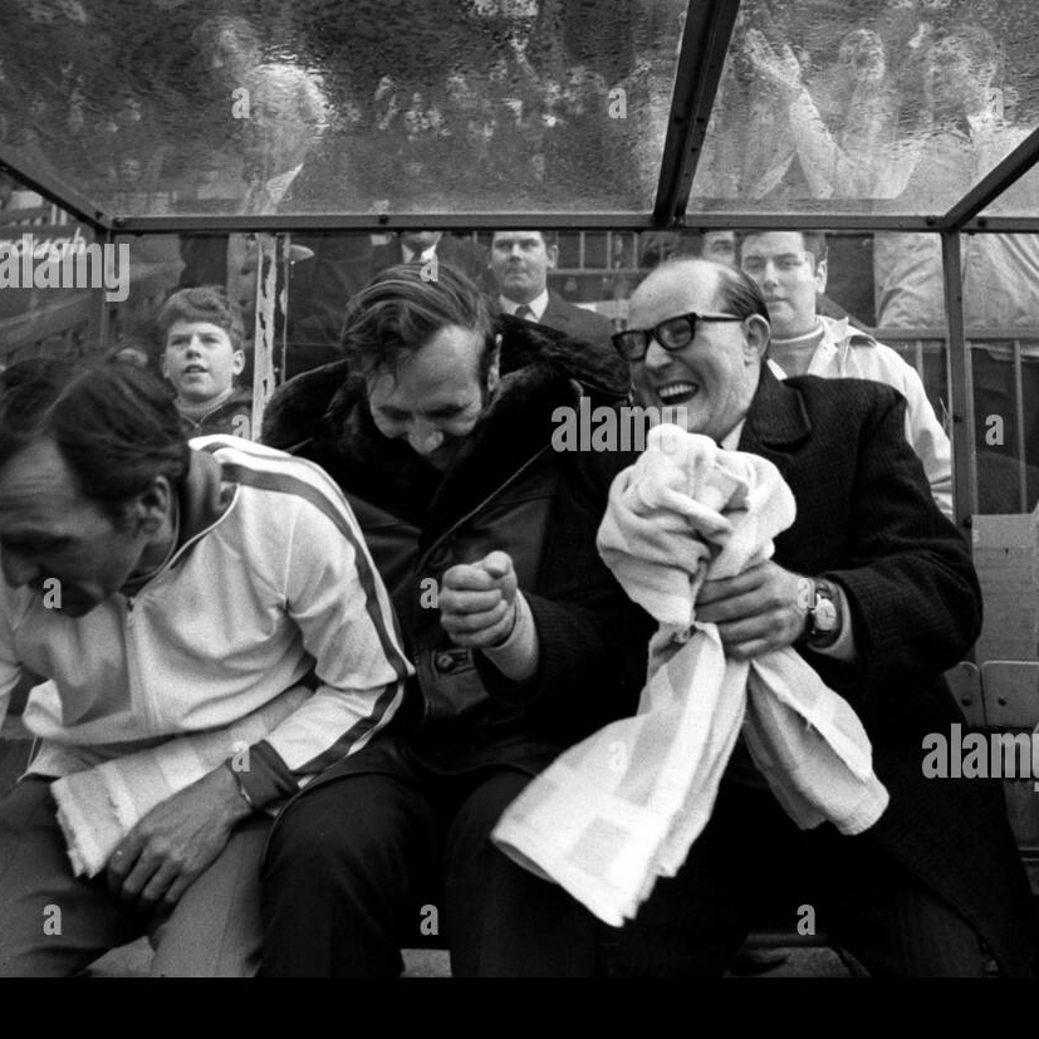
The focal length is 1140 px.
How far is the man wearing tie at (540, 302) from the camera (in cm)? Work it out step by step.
Endpoints: (513, 231), (598, 345)
True size ≈ 37.2 cm
Size in the image = √((598 - 513)² + (345 - 231)²) = 142 px
Distance = focal length · true size / size in the image = 1140 · 37.2 / 142 = 298.6 cm
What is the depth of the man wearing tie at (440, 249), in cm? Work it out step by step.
Endpoints: (371, 251), (488, 263)
True size ≈ 29.4 cm
Size in the image = √((488 - 371)² + (263 - 251)²) = 118 px
Distance = focal length · true size / size in the image = 1140 · 29.4 / 118 = 284.0 cm
